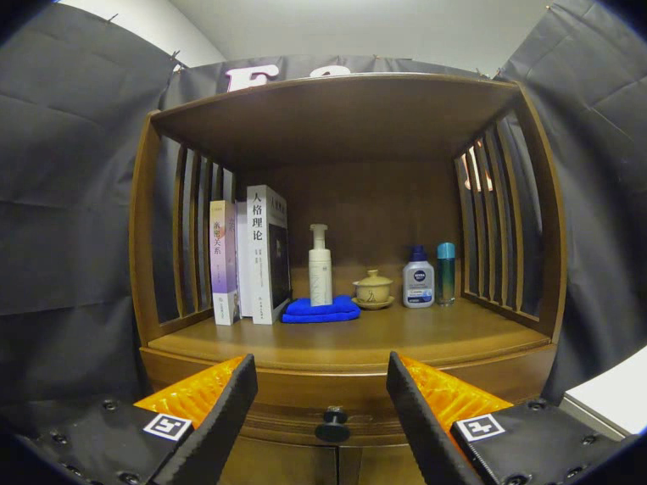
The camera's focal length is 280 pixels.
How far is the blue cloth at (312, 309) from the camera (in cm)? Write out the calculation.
Physical size ≈ 12.4 cm
Edges: (285, 311), (358, 306)
Size in pixels = √((358 − 285)² + (311 − 306)²) = 73 px
Depth = focal length × physical size / size in pixels = 280 × 12.4 / 73 = 47.6 cm
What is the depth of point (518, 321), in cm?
32.9
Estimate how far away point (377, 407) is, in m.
0.251
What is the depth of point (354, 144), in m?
0.521
